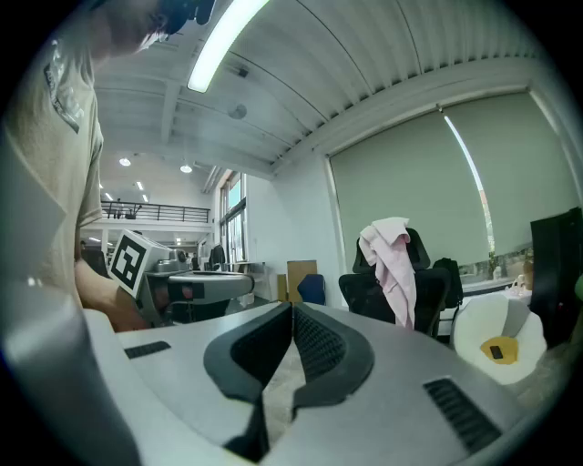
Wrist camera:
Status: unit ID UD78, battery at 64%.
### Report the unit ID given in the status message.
UD78

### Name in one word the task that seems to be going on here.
Unclear

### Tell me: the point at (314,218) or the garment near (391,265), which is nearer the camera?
That would be the garment near (391,265).

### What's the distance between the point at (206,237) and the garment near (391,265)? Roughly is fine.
Somewhere around 8.6 m.

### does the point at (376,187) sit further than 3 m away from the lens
no

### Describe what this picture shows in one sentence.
A fisheye view over a gripper's dark jaws shows a bright indoor workspace with a person at the left, a pink cloth draped over a black office chair, and a white chair with a yellow item on its seat.

